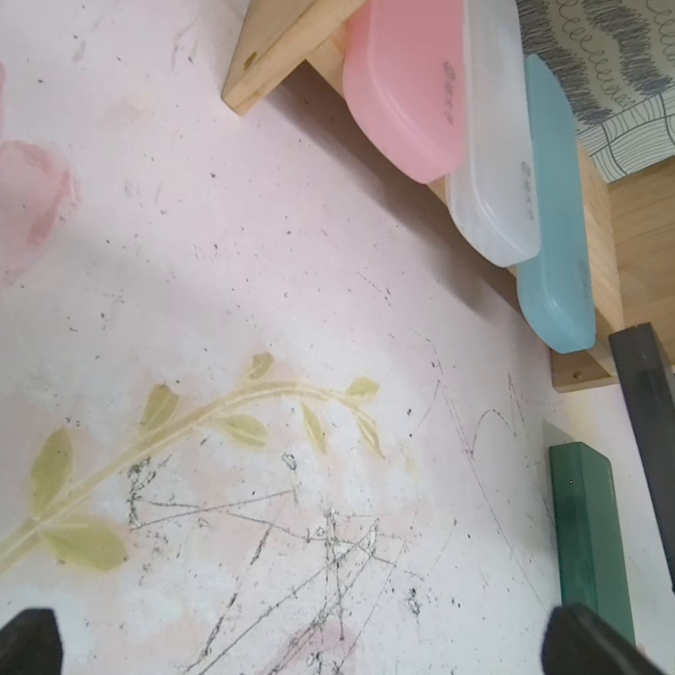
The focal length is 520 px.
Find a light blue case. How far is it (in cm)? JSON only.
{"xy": [554, 287], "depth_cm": 30.9}
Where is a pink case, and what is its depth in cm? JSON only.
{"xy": [406, 51], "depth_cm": 24.2}
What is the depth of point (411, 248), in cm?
36.7
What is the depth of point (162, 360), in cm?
21.4
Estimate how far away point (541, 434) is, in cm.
44.0
